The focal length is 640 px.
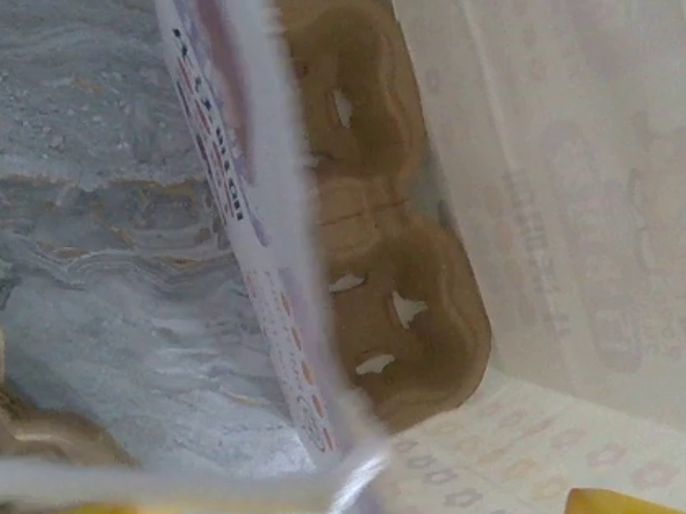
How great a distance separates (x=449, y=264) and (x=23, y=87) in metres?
0.230

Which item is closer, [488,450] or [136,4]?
[488,450]

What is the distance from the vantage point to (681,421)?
0.216m

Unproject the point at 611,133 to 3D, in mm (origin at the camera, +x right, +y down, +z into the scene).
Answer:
(95, -44, 225)

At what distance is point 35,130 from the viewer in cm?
32.4

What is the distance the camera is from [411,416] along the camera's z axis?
0.327 m

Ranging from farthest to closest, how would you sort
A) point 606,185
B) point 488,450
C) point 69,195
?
1. point 69,195
2. point 488,450
3. point 606,185

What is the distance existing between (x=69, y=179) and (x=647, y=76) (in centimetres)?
26.6

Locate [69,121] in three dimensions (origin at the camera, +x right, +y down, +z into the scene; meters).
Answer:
(-0.137, -0.067, 0.328)

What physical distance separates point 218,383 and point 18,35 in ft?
0.658

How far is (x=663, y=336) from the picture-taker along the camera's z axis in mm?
218

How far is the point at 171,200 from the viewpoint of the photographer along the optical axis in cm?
33.8

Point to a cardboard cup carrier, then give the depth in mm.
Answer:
(380, 300), 355 mm

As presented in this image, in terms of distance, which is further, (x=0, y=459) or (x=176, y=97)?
(x=176, y=97)

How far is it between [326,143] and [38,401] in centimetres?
19.8

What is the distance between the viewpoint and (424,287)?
34.2cm

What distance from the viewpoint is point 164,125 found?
33.8 centimetres

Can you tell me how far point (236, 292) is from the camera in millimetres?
345
